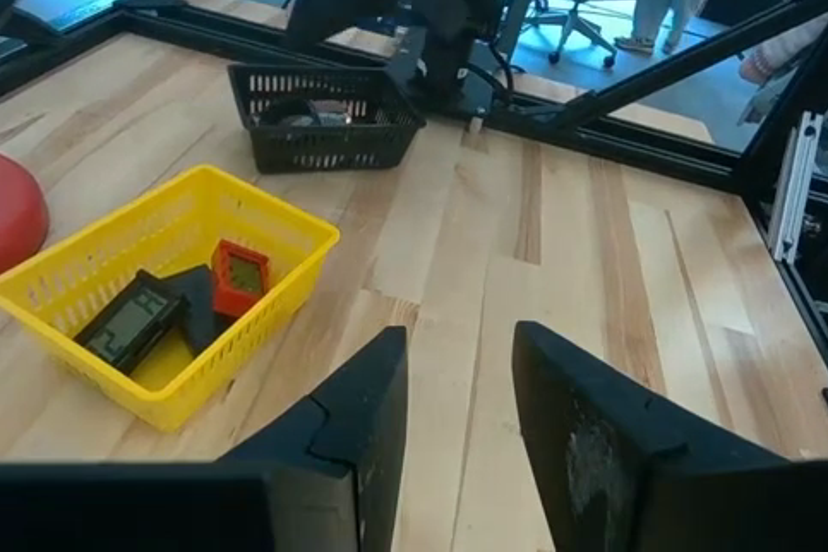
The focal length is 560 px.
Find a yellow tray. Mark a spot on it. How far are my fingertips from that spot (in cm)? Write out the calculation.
Where the fingertips would meet: at (466, 345), depth ≈ 11.0 cm
Yellow tray: at (158, 235), depth ≈ 35.4 cm
Ahead = object depth - fingertip depth = 35.4 - 11.0 = 24.4 cm
Right of the fingertips ≈ -17.4 cm
Down from the fingertips ≈ -2.7 cm
Total distance = √(ahead² + right² + down²) = √(24.4² + (-17.4)² + (-2.7)²) = 30.1 cm
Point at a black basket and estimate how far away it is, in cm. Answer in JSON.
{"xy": [367, 143], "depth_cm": 48.6}
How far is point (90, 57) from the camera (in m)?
0.568
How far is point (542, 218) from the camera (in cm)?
50.7
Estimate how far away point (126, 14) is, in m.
0.621
